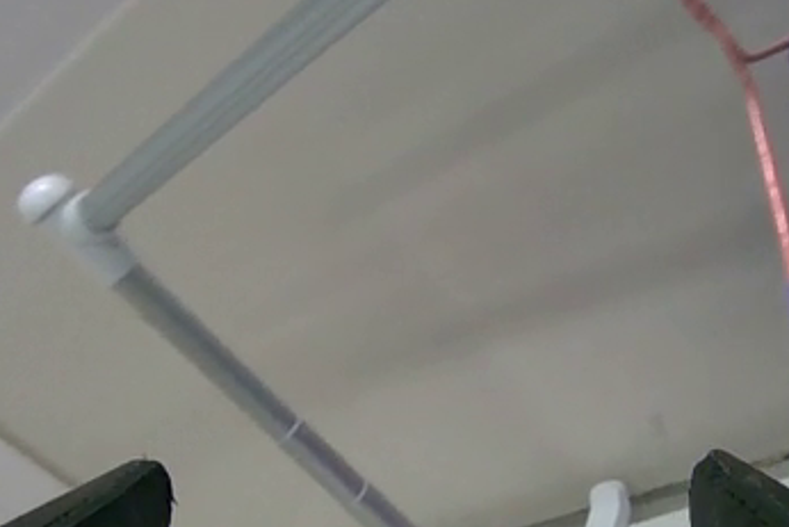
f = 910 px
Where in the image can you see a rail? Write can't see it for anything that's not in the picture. x=318, y=21
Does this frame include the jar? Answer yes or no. no
